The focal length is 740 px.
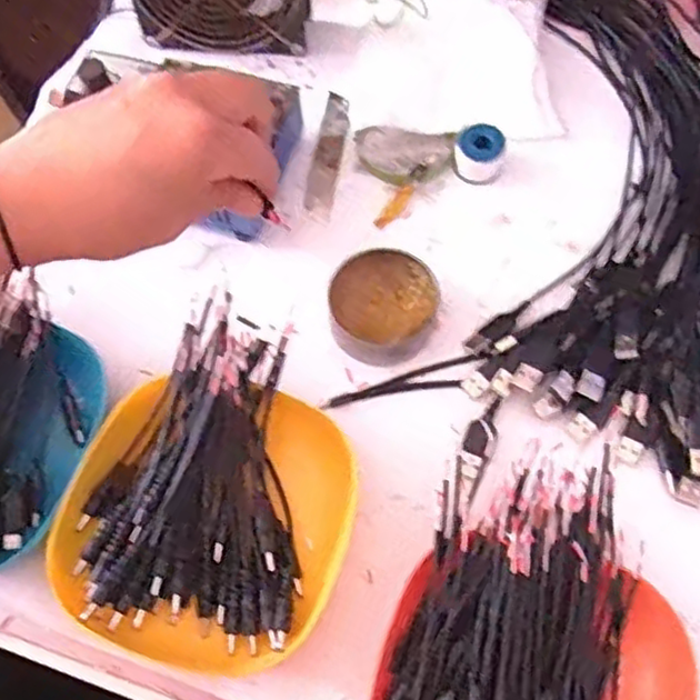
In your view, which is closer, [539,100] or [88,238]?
[88,238]

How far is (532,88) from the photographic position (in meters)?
0.494

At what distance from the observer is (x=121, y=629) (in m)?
0.349

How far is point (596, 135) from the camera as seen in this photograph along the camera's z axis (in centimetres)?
48.2

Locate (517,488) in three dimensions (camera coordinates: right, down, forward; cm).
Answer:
(8.0, 6.6, 35.2)

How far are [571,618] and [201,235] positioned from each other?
0.982ft

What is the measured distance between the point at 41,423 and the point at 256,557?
0.142 m

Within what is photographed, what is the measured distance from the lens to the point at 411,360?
428 mm

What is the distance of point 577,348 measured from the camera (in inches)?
16.08

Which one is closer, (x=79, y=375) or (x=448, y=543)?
(x=448, y=543)

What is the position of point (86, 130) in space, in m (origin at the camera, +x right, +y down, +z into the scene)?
(-0.103, -0.085, 0.287)

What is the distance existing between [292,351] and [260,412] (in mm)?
55

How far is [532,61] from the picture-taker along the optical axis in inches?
19.62

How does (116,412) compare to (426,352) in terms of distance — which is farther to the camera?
(426,352)

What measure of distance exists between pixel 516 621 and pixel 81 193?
0.848 feet

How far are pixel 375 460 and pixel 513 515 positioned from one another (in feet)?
0.294

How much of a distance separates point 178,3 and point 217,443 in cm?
30.7

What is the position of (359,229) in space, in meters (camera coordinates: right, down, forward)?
(0.006, -0.077, 0.470)

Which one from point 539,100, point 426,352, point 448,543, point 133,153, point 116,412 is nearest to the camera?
point 133,153

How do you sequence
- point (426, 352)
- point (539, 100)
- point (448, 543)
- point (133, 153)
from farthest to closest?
1. point (539, 100)
2. point (426, 352)
3. point (448, 543)
4. point (133, 153)

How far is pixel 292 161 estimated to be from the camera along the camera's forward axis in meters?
0.488

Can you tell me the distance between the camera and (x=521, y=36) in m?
0.503

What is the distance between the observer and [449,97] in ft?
1.637
